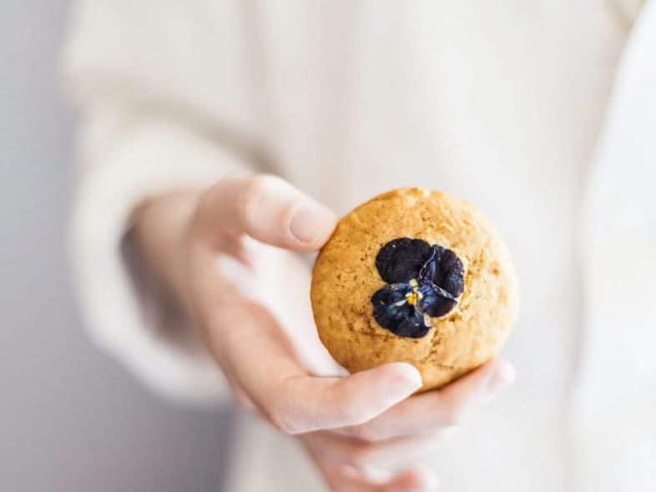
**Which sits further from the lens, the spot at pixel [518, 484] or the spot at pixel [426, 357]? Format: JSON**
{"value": "spot at pixel [518, 484]"}

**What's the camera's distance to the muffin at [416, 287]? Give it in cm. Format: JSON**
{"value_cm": 38.8}

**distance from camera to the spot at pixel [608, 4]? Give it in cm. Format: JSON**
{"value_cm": 43.8}

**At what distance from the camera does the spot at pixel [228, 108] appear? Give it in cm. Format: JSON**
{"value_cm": 55.6}

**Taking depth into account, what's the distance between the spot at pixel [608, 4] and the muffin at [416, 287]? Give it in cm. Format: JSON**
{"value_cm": 13.7}

